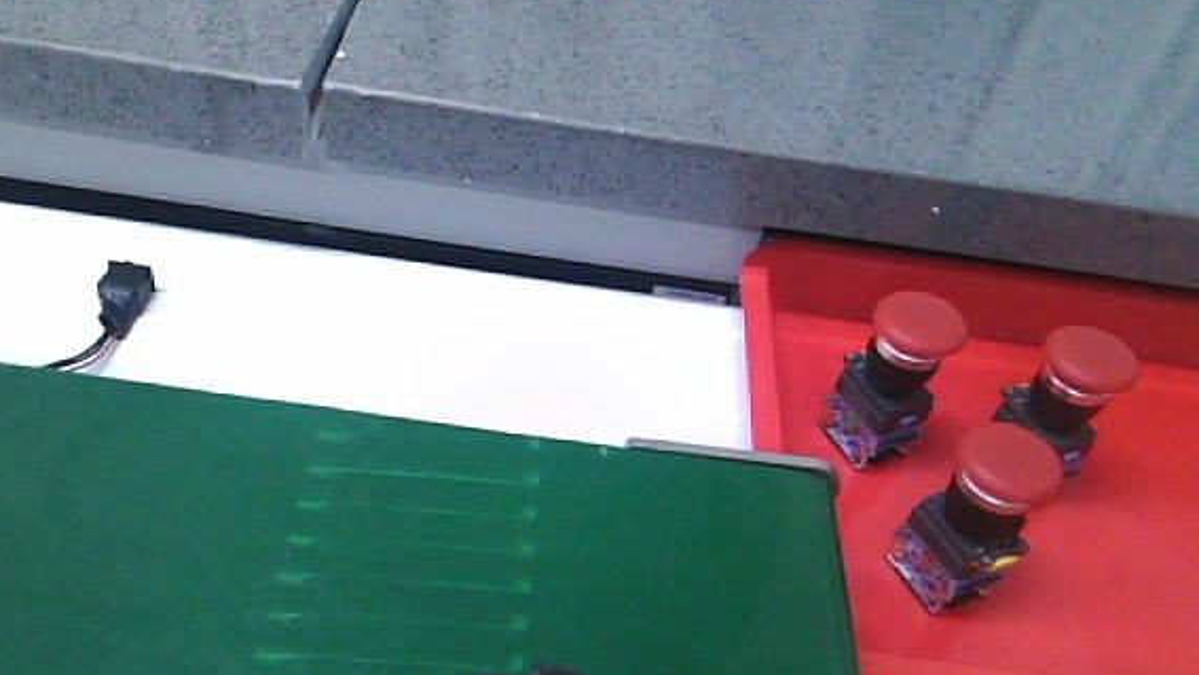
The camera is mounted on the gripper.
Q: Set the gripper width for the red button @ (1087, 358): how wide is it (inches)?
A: Approximately 1.4 inches.
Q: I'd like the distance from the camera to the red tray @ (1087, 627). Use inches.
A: About 16.8 inches.
